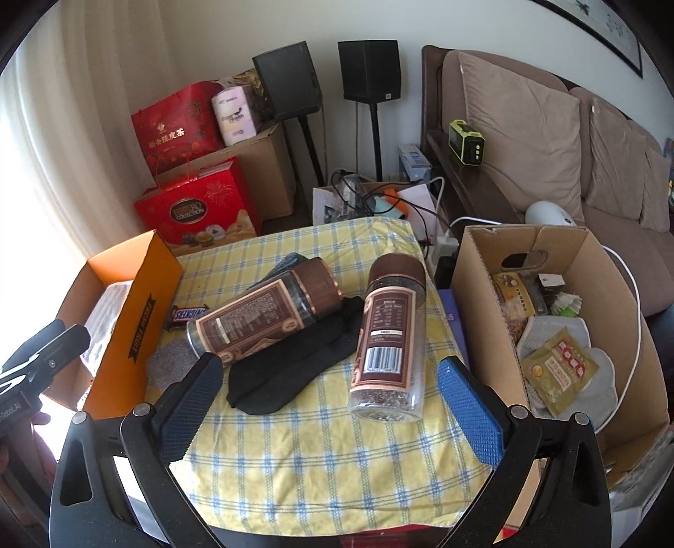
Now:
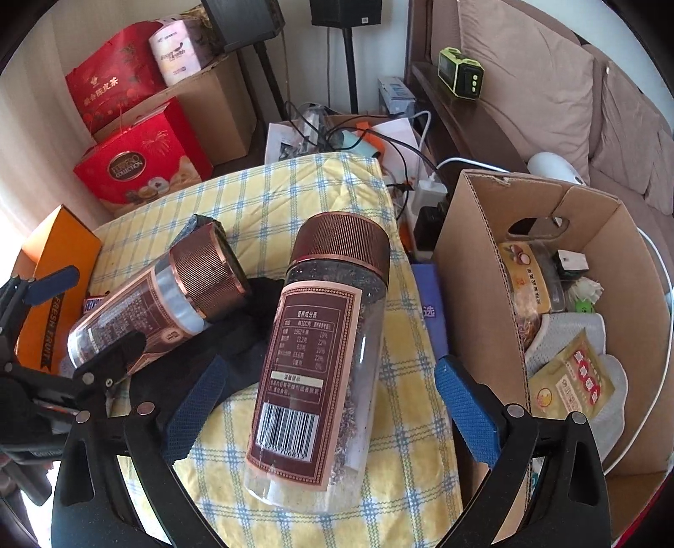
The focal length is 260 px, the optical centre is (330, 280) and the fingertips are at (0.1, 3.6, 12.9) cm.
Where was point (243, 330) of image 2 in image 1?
[336, 326]
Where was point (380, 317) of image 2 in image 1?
[424, 313]
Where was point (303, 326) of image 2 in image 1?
[388, 307]
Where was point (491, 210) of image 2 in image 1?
[486, 252]
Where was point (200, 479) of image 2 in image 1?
[294, 436]
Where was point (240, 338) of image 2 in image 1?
[333, 331]
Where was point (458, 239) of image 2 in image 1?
[466, 274]
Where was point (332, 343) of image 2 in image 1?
[404, 315]
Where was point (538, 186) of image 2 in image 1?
[518, 231]
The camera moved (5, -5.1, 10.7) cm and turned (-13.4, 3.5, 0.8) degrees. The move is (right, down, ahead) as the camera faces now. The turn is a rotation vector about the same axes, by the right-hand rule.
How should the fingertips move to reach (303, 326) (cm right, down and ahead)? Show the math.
Same point in image 1: (388, 307)
Lens distortion: small
With the camera's turn undone = (388, 307) rotated by (13.4, -3.5, -0.8) degrees = (372, 245)
Disparity in y = 245 - 326 = -81 px
Pixels from centre = 245 - 280 = -35 px
Depth = (focal length * move down - pixels from centre * move ahead) / disparity = (260 * (-5.1) - (-35) * 10.7) / (-81) = (-1326 - (-374.5)) / (-81) = -951.5 / (-81) = 11.7 cm
Right of the camera = (x - centre x) * depth / focal length = (303 - 330) * 11.7 / 260 = -1.2 cm
Down from the camera = (y - centre y) * depth / focal length = (326 - 280) * 11.7 / 260 = 2.1 cm
Offset = (right, down, depth) - fingertips = (-1.2, 2.1, 11.7) - (0.1, 3.6, 12.9) = (-1.3, -1.5, -1.2) cm
Would closing now pinch that exact spot? maybe
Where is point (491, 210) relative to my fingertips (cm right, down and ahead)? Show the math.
Same point in image 1: (486, 252)
Lens distortion: too large to triangulate
Depth: about 19.1 cm
Right of the camera: about 14.2 cm
Down from the camera: about -6.1 cm
Offset = (right, down, depth) - fingertips = (14.2, -6.1, 19.1) - (0.1, 3.6, 12.9) = (14.1, -9.7, 6.2) cm
Would closing now pinch that exact spot? no
